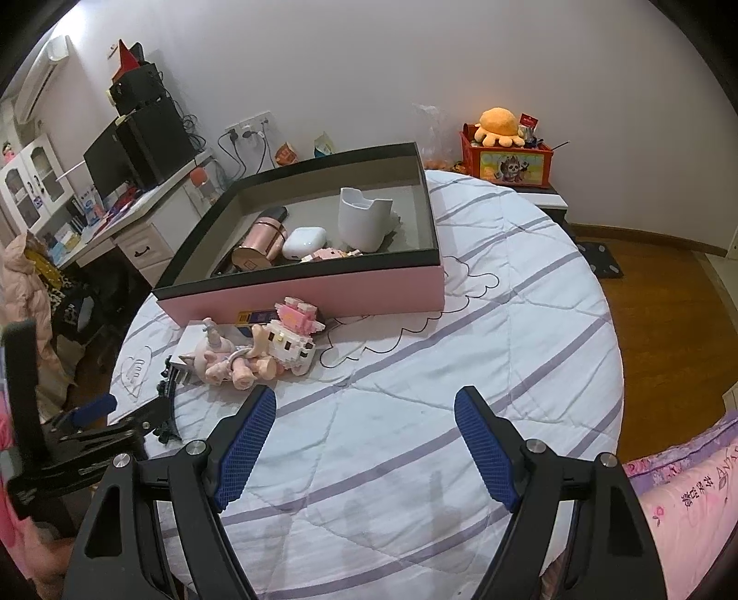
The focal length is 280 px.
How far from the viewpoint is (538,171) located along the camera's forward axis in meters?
0.800

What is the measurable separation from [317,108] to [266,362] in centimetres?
115.5

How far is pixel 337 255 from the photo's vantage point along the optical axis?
0.796 ft

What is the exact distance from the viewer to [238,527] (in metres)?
0.137

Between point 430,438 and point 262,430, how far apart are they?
104 mm

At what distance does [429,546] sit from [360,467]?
0.214 ft

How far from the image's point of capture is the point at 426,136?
91.1cm

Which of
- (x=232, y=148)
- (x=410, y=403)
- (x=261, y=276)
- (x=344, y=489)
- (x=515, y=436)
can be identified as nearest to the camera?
(x=515, y=436)

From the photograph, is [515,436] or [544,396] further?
[544,396]

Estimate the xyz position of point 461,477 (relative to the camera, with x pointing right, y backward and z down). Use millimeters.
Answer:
(56, -138, 92)

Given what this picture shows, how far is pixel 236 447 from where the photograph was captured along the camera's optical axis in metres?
0.075

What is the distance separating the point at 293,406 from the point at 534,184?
1.106 meters

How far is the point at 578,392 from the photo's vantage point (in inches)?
5.77

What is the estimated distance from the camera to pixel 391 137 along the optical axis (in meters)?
1.004

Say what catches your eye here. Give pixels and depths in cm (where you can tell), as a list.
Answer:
- white earbud case [305,242]: 27.6 cm
- pink pig doll [221,360]: 19.6 cm
- orange plush [499,124]: 73.7 cm
- white cup [364,217]: 24.1 cm
- rose-gold can [257,240]: 26.1 cm
- small block toy [330,254]

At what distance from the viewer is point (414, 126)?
94.9 cm

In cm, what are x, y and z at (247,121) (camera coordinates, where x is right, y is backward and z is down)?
(-51.3, -96.9, -86.7)

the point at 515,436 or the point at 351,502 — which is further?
the point at 351,502
